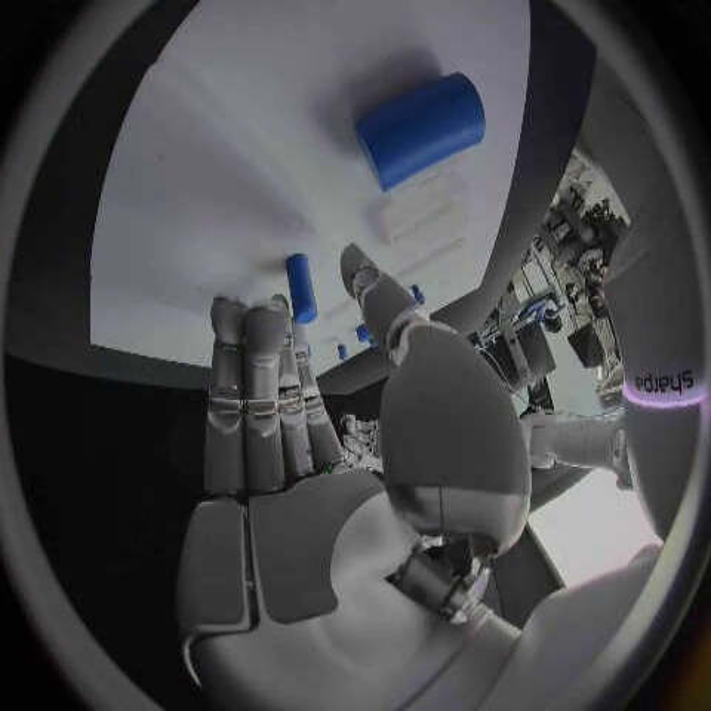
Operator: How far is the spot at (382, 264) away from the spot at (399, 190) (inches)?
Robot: That's roughly 2.7 in.
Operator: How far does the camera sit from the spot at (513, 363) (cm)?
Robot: Around 101.8 cm.
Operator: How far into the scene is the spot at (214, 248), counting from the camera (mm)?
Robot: 101 mm from the camera.
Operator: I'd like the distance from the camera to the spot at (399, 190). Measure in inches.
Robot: Roughly 4.6 in from the viewpoint.
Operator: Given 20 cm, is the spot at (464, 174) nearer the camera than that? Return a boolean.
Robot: true
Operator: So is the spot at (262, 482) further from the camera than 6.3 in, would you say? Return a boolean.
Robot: false
